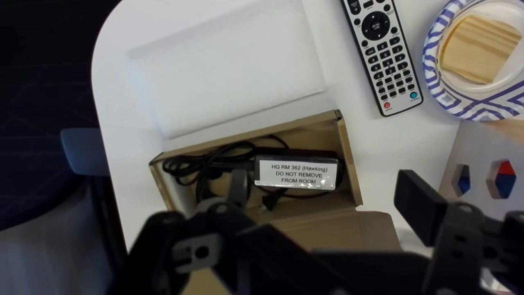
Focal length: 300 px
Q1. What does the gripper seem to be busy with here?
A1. Possibly packing or unpacking a cardboard box

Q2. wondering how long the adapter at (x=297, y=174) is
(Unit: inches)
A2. 4.3 inches

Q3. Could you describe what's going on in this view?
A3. A dark gripper hovers over a white table where an open cardboard box holds a black labelled device and some cables. A grey remote with many buttons and a patterned plate holding something pale tan sit nearby. A dark blue area is visible beyond the table's left edge.

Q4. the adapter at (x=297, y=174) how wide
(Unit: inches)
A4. 2.0 inches

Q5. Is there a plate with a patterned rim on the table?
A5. Yes, there is a plate with a blue and white patterned rim.

